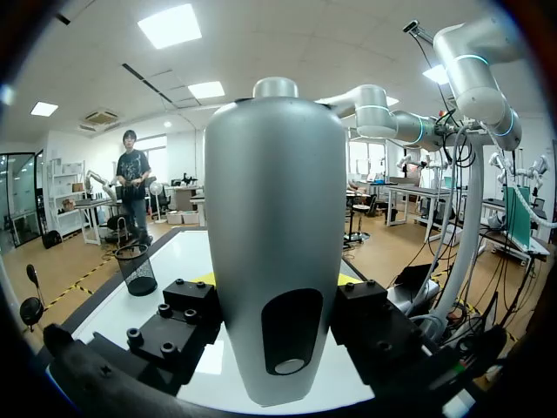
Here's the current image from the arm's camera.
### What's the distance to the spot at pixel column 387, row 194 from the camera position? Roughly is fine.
Looking through the camera, the spot at pixel column 387, row 194 is about 4.1 m away.

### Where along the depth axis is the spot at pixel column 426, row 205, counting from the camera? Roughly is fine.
Measured from the camera, the spot at pixel column 426, row 205 is 2.8 m away.

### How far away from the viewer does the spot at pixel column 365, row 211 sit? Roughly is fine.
The estimated depth of the spot at pixel column 365, row 211 from the camera is 2.5 m.

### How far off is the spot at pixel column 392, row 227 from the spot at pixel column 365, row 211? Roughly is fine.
The spot at pixel column 392, row 227 lies at a distance from the spot at pixel column 365, row 211 of about 1.0 m.

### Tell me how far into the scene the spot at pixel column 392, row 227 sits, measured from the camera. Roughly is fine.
Along the camera's viewing axis, the spot at pixel column 392, row 227 is 2.9 m out.

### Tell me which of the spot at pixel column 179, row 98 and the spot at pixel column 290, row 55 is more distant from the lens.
Of the spot at pixel column 179, row 98 and the spot at pixel column 290, row 55, the more remote from the camera is the spot at pixel column 179, row 98.

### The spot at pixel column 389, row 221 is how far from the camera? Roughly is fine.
The distance between the camera and the spot at pixel column 389, row 221 comes out to 3.0 m.

